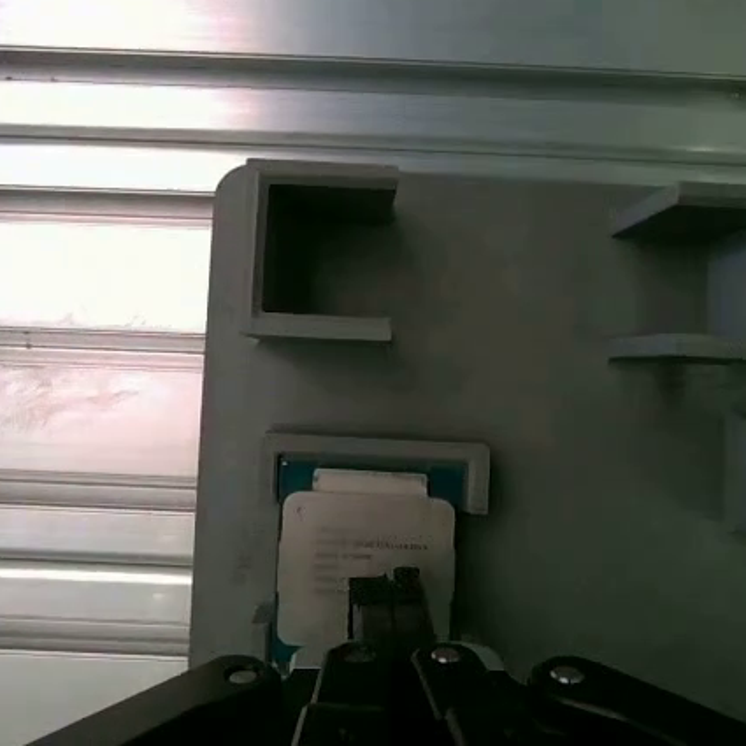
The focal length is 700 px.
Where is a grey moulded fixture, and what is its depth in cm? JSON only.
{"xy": [729, 255], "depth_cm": 17.7}
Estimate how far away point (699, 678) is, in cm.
18.5
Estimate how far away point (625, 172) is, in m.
0.198
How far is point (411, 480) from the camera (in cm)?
17.3
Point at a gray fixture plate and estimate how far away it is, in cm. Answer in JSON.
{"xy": [604, 553], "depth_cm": 18.6}
